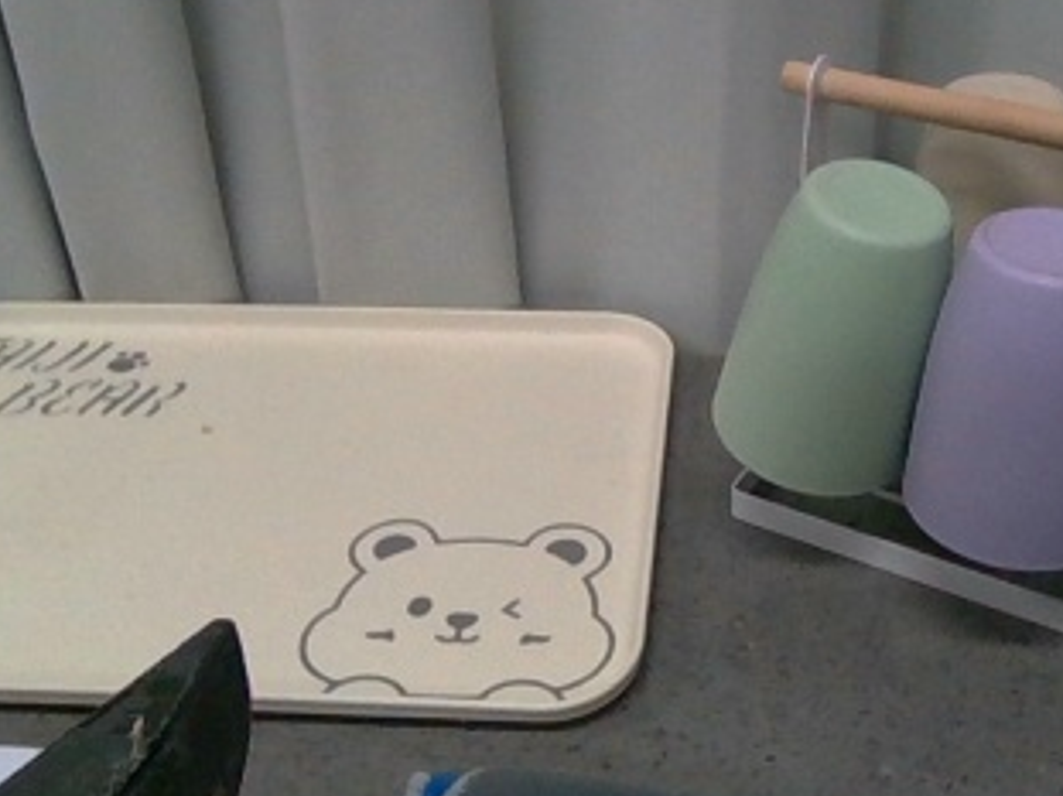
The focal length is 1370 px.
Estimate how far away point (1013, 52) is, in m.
0.61
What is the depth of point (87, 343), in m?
0.70
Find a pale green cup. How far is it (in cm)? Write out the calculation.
Position in the image: (815, 401)
Opposite edges: (793, 490), (875, 162)
Apparent size = sqrt((875 - 793)^2 + (490 - 162)^2) = 338 px
True size: about 12.4 cm
Depth = focal length * true size / apparent size = 1370 * 12.4 / 338 = 50.3 cm
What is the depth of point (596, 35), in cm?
61.8
